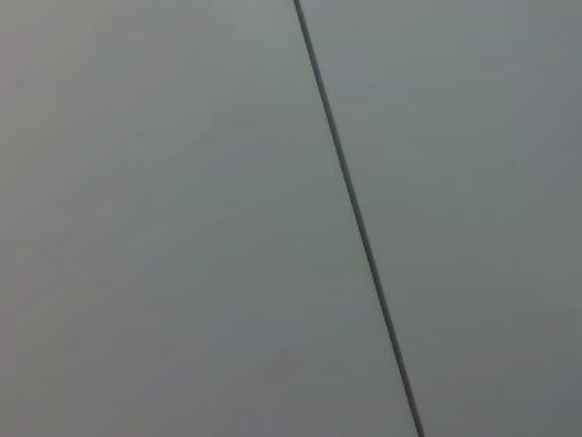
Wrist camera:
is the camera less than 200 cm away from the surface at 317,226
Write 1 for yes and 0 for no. 1
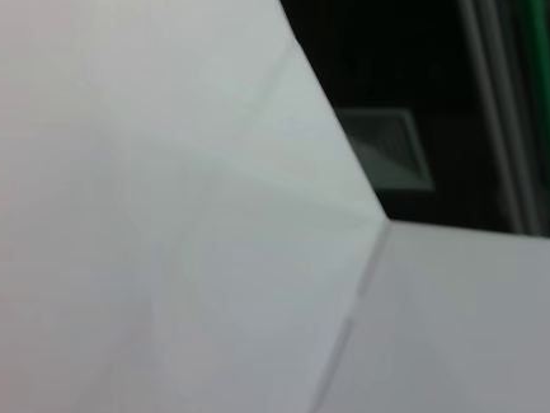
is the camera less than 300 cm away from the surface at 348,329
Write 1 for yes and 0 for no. 1
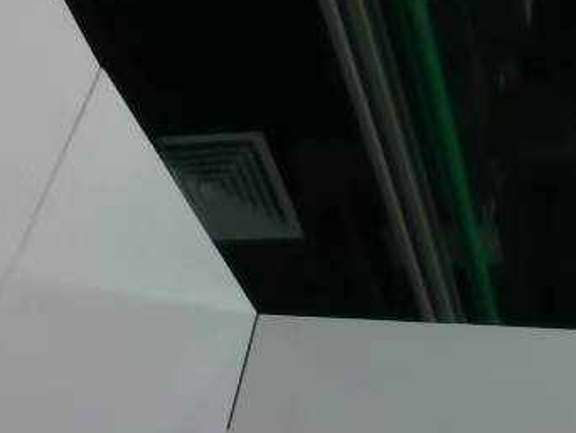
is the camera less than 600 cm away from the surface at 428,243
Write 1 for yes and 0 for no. 1
